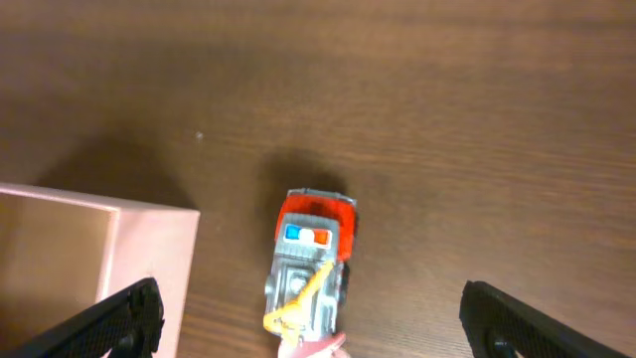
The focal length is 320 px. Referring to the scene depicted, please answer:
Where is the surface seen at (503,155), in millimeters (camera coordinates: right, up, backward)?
(160, 19, -272)

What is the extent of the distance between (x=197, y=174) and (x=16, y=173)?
19.3 centimetres

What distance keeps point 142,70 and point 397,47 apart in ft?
0.824

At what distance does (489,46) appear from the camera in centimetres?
28.6

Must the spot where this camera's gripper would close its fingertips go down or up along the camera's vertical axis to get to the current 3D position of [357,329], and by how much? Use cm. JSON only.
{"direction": "down", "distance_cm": 9.1}

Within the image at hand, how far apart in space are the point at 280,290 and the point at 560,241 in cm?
22.8

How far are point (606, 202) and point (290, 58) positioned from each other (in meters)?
0.295

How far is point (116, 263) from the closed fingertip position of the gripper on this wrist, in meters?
0.156

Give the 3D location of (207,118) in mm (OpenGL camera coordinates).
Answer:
(-103, 56, -307)

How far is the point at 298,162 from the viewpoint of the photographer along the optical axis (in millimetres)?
291

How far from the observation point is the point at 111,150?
31.3 centimetres

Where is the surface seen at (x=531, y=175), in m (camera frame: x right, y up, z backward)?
(0.181, 0.002, -0.267)

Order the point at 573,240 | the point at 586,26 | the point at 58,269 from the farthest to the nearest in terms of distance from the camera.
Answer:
the point at 58,269, the point at 586,26, the point at 573,240

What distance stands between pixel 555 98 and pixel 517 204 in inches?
3.84

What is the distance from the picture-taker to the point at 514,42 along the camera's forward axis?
284 mm

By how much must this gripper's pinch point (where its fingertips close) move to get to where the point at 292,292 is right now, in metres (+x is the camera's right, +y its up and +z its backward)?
(-0.014, -0.039, -0.111)

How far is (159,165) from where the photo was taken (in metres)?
0.306

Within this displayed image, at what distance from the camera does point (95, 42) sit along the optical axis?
0.332 meters

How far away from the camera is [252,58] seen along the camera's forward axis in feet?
1.017

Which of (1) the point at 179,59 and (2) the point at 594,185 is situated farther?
(1) the point at 179,59

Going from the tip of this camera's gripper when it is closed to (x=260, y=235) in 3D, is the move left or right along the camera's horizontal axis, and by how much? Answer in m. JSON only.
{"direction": "left", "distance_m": 0.048}

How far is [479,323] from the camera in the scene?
0.086 m

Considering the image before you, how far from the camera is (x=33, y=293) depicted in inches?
11.86

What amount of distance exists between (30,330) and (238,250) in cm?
21.1

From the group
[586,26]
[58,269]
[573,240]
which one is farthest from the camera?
[58,269]

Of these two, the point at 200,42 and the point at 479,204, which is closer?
the point at 479,204
